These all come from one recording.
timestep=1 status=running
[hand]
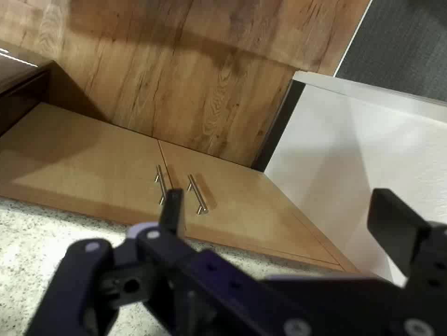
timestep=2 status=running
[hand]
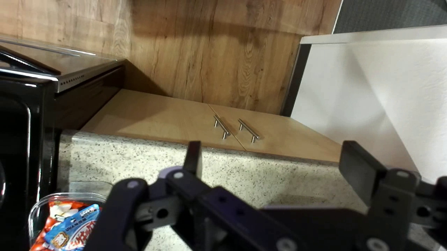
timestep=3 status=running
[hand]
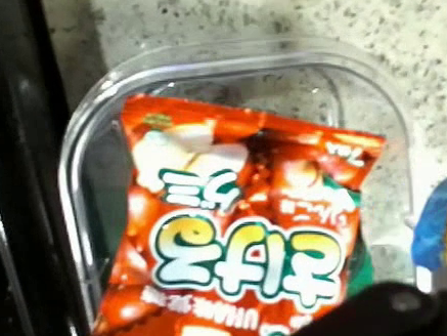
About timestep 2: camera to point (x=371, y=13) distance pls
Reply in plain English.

Roughly 138.1cm from the viewpoint.

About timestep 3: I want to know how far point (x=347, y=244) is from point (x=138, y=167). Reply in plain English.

About 8.3cm apart.

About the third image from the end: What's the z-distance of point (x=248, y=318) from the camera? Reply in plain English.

Roughly 7.2cm from the viewpoint.

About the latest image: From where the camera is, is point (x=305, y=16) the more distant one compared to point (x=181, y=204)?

Yep.

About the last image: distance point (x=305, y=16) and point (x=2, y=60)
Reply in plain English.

Roughly 12.7cm.

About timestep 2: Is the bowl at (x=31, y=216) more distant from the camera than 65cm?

Nope.

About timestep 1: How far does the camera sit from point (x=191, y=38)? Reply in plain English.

About 122.7cm.

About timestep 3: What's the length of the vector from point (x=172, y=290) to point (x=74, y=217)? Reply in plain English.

The distance is about 4.3cm.

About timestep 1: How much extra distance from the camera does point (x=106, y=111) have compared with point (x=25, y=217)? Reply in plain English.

By about 76.5cm.

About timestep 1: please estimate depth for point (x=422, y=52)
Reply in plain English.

Depth: 147.0cm.

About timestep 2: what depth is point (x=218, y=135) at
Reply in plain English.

Depth: 75.1cm.

